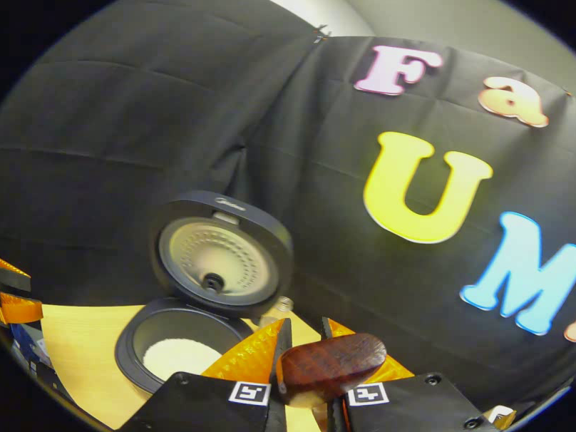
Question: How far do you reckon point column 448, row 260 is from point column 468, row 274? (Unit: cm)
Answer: Around 2.9 cm

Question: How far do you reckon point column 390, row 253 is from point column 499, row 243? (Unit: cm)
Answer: Around 12.7 cm

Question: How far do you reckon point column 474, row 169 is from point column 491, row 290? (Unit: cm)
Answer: Around 14.9 cm

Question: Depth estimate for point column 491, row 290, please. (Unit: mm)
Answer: Around 151 mm

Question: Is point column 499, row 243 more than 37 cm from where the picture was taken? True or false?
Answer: False

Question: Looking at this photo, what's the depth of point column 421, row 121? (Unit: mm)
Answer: Around 231 mm

